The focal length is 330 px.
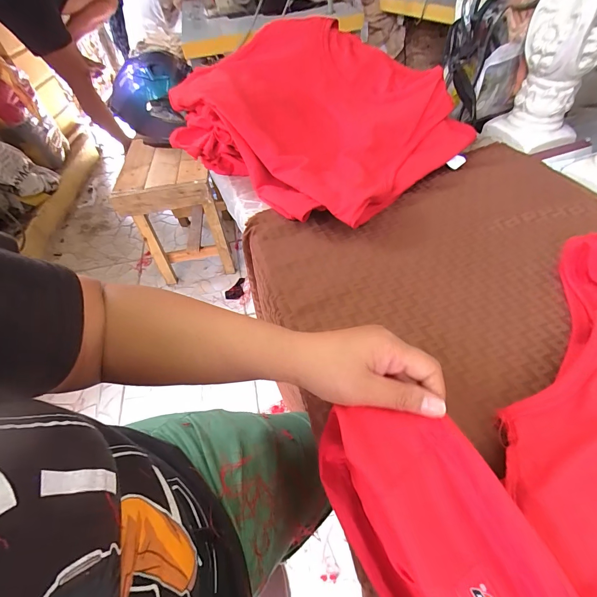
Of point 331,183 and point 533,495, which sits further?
point 331,183

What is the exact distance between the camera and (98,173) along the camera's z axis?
1.94 m

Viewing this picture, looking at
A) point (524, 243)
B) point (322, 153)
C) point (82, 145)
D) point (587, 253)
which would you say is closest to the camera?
point (587, 253)

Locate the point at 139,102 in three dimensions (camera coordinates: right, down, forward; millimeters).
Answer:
(-520, -640, 1061)

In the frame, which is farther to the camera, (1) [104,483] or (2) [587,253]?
(2) [587,253]

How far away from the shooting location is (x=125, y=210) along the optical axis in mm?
1036

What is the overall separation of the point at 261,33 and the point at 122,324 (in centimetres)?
60.0

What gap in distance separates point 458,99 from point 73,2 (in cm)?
202.8

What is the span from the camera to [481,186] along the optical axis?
52.1 centimetres

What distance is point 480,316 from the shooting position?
36.5 cm

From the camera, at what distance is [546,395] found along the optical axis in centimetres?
27.1

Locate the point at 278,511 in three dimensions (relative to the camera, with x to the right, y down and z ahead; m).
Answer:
(-0.024, 0.251, 0.383)

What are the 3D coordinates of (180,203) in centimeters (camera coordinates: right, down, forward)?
(-37.5, -30.2, 103.4)

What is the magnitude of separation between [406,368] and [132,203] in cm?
104.2

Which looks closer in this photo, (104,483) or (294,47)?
(104,483)

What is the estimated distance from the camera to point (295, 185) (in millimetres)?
497

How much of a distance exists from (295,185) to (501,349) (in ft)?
1.15

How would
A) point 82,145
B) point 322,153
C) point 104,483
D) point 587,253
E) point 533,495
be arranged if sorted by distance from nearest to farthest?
point 104,483 < point 533,495 < point 587,253 < point 322,153 < point 82,145

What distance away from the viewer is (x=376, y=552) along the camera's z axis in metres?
0.23

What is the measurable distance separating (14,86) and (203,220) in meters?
1.05

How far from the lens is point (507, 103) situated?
0.66 m

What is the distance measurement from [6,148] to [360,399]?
5.838ft

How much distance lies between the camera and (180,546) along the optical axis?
21.9cm
